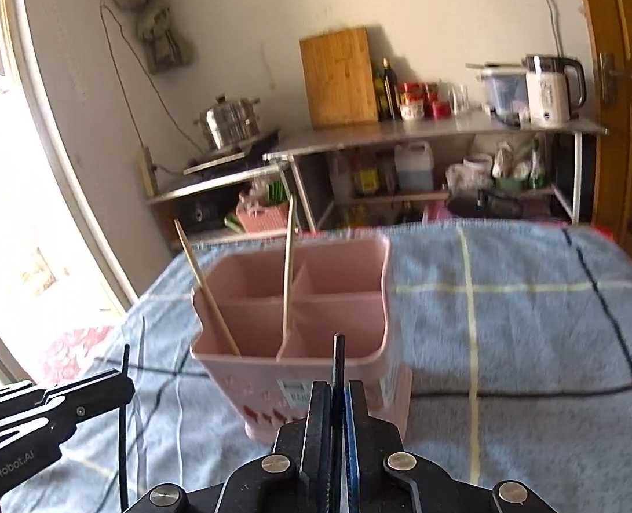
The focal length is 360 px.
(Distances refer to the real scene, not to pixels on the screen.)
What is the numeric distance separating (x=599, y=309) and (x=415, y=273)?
0.770ft

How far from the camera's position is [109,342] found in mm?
494

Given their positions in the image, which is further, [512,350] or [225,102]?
[225,102]

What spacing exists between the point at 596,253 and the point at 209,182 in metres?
1.288

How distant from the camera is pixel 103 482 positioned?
267mm

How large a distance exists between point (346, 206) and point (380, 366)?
4.806 ft

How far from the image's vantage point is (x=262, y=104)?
1628mm

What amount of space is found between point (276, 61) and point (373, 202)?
82.3cm

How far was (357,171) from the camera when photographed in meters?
1.530

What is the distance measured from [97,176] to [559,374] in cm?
158.8

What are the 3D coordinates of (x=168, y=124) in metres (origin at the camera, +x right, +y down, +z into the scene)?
(-0.739, -0.683, 1.604)

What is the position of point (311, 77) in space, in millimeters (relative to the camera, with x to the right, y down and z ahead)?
(-26, -807, 1457)

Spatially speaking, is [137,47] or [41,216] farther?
[41,216]

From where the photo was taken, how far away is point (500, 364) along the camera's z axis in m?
0.281

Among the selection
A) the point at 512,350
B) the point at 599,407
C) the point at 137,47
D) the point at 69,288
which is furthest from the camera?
the point at 69,288

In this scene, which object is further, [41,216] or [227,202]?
[41,216]

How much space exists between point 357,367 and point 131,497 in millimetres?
264

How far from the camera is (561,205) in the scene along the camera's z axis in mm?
1155

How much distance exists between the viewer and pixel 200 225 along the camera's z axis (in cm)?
162.9

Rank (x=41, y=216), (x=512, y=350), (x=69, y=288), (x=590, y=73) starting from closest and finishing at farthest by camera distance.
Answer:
(x=512, y=350)
(x=590, y=73)
(x=41, y=216)
(x=69, y=288)

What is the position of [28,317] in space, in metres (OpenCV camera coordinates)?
(-2.962, 0.492, 2.739)

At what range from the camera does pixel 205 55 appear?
5.071 feet

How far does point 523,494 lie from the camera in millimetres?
53
